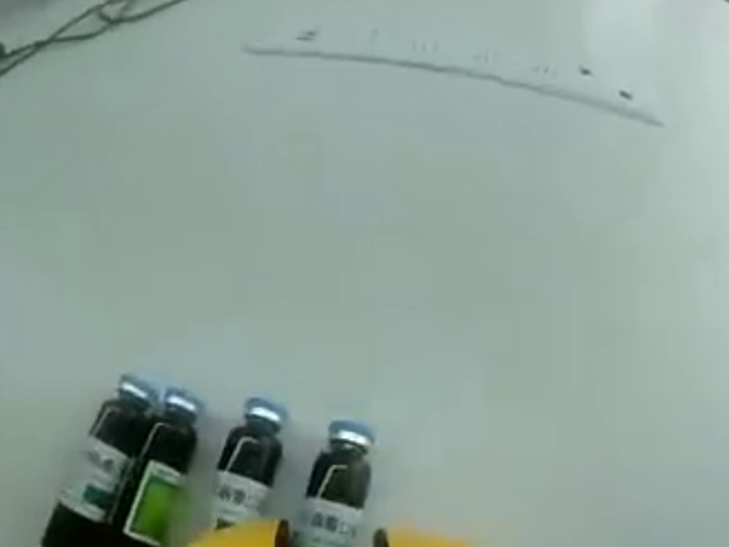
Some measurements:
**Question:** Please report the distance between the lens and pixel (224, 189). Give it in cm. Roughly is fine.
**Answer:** Approximately 22 centimetres.

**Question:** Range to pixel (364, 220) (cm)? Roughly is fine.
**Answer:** Depth: 20 centimetres.

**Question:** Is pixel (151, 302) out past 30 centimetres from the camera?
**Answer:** no

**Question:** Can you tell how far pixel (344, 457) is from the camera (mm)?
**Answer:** Approximately 127 millimetres.

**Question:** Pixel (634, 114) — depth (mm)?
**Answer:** It's 267 millimetres away.

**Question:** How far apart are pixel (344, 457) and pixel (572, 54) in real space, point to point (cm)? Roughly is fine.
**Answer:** About 34 centimetres apart.

